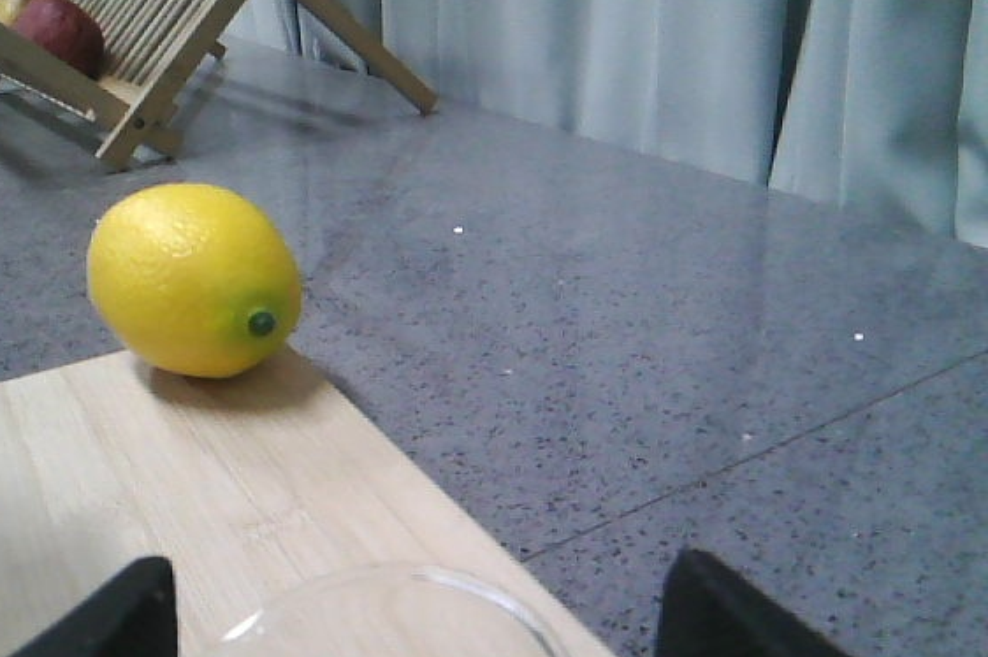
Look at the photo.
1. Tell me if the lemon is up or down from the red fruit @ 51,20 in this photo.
Down
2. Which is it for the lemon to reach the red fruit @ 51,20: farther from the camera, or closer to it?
Farther
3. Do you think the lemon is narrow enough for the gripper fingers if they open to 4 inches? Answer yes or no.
Yes
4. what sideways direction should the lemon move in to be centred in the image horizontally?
Right
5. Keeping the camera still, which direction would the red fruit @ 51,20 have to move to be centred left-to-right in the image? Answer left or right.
Right
